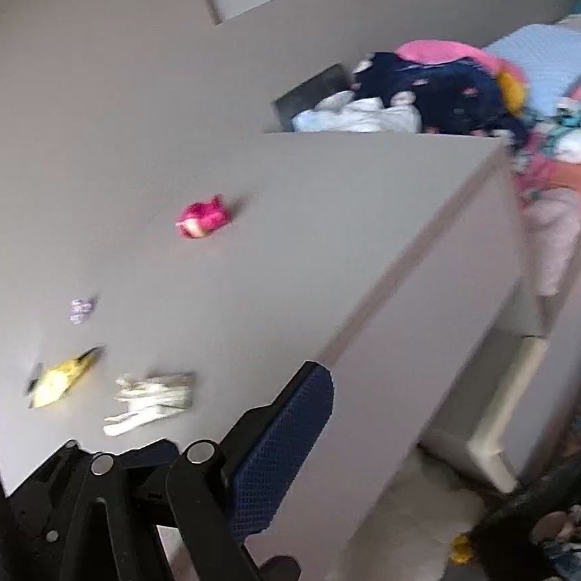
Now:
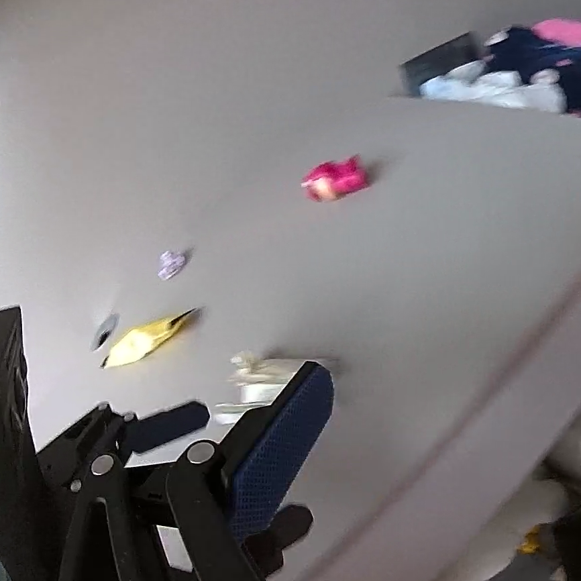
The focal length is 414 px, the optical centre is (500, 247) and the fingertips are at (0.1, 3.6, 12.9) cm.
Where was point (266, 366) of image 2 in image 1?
[144, 383]
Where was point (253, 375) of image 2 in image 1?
[133, 391]
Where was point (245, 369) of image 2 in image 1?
[127, 387]
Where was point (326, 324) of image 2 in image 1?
[200, 348]
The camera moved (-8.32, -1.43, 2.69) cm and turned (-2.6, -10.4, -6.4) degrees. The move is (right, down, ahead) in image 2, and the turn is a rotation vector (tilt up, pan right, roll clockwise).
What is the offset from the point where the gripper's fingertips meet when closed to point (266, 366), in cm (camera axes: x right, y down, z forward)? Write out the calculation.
Same point in image 1: (144, 383)
Lens distortion: too large to triangulate
Depth by eye ≈ 23.4 cm
Right of the camera ≈ -15.5 cm
Down from the camera ≈ 7.9 cm
From the fingertips = (right, down, depth) - fingertips = (-15.5, 7.9, 23.4) - (0.1, 3.6, 12.9) = (-15.6, 4.3, 10.5) cm
Is that point where the fingertips would close? no
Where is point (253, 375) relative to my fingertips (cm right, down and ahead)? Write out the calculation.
Same point in image 1: (133, 391)
Lens distortion: too large to triangulate
Depth by eye ≈ 22.7 cm
Right of the camera ≈ -16.2 cm
Down from the camera ≈ 8.4 cm
From the fingertips = (right, down, depth) - fingertips = (-16.2, 8.4, 22.7) - (0.1, 3.6, 12.9) = (-16.3, 4.8, 9.8) cm
Is that point where the fingertips would close? no
